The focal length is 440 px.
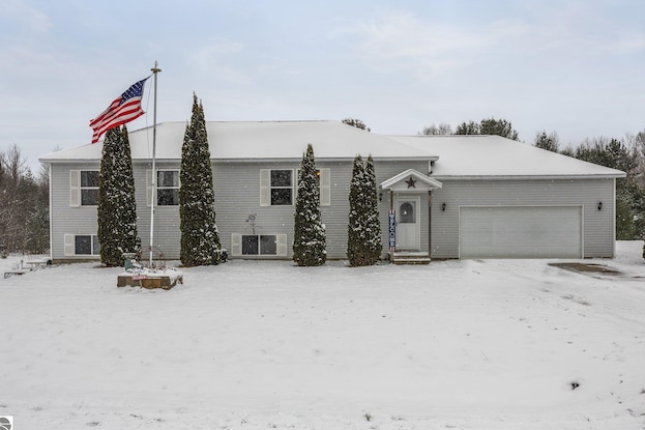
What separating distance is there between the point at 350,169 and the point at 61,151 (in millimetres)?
11693

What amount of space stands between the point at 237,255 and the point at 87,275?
535 cm

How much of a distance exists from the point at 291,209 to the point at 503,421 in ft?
41.8

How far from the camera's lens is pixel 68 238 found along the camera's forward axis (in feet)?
57.0

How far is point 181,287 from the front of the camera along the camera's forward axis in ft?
37.8

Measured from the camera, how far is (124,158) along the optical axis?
1613cm

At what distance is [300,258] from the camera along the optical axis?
15.3 metres

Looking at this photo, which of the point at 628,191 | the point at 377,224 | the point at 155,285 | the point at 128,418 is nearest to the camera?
the point at 128,418

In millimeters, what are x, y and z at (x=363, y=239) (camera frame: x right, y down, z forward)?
(1453, 871, 15266)

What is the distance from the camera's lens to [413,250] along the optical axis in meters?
17.0

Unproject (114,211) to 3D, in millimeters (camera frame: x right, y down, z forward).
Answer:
(-7547, -113, 15790)

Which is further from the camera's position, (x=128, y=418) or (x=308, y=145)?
(x=308, y=145)

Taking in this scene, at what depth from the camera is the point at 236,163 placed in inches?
672

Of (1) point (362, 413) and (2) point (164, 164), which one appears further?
(2) point (164, 164)

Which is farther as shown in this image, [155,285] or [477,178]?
[477,178]

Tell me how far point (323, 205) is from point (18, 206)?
33.5 m

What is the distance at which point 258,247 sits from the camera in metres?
17.4

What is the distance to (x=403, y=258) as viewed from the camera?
1600cm

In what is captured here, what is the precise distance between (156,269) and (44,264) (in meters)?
7.57

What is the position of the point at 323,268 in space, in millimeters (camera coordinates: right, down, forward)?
(35, 1828, 14786)

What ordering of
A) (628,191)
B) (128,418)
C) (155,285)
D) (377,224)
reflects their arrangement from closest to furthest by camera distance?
1. (128,418)
2. (155,285)
3. (377,224)
4. (628,191)

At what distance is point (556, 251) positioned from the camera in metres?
17.3

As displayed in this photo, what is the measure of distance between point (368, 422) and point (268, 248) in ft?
41.0
